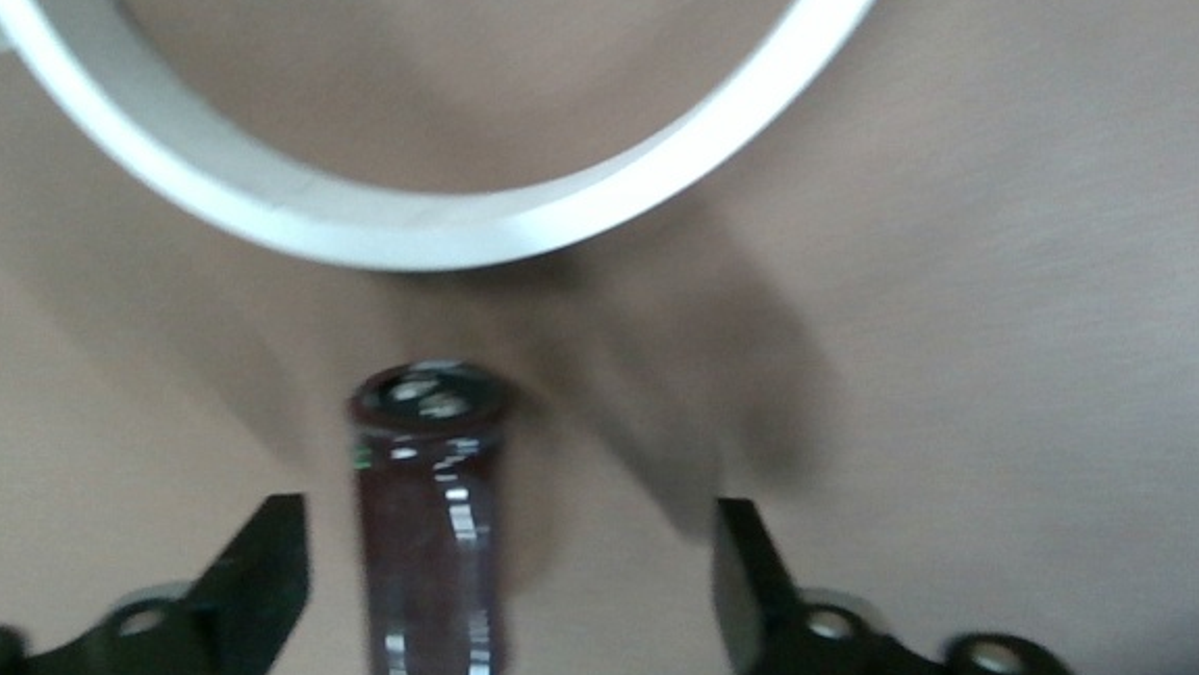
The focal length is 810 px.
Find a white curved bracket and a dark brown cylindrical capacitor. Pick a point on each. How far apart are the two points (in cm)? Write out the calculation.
White curved bracket: at (38, 3), depth: about 13.5 cm
Dark brown cylindrical capacitor: at (425, 419), depth: about 14.3 cm
Gap in the image plane: about 9.7 cm
Depth gap = 14.3 - 13.5 = 0.8 cm
Distance = sqrt(gap in the image plane^2 + depth gap^2) = sqrt(9.7^2 + 0.8^2) = 9.7 cm
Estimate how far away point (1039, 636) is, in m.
0.150
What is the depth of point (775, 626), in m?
0.115
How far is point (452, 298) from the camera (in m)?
0.158
